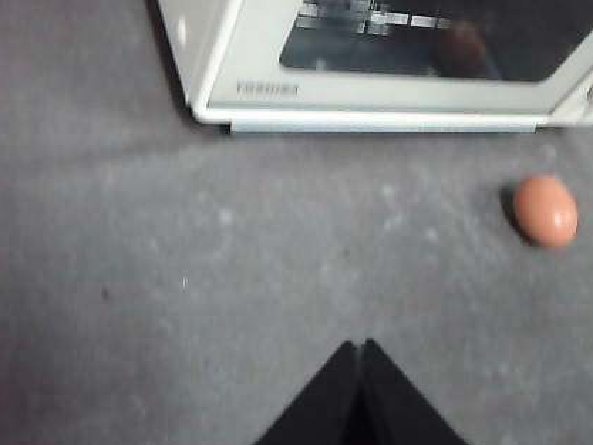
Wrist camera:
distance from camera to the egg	18.3in
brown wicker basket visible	no
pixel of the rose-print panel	rose-print panel not found
